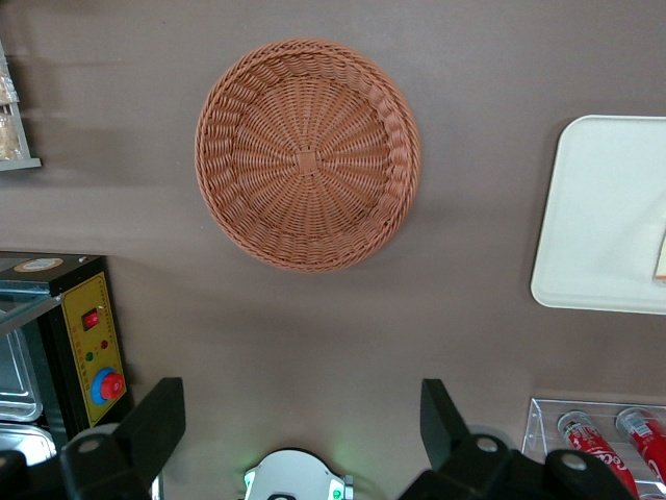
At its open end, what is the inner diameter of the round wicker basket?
~27.5 cm.
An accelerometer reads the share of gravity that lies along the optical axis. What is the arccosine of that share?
~19°.
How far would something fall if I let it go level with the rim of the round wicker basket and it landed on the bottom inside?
~4.7 cm.
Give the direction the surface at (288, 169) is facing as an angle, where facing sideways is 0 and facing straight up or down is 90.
~89°.
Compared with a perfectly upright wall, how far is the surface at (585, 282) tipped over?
~90°.
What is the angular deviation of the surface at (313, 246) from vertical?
~37°.
